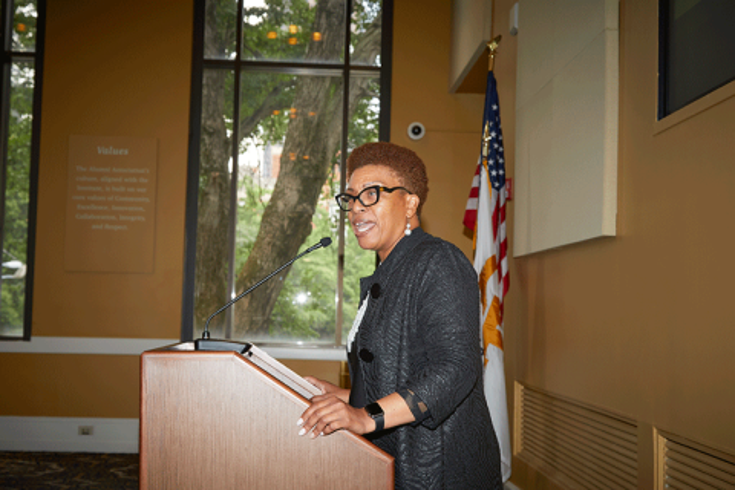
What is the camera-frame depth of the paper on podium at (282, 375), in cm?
160.3
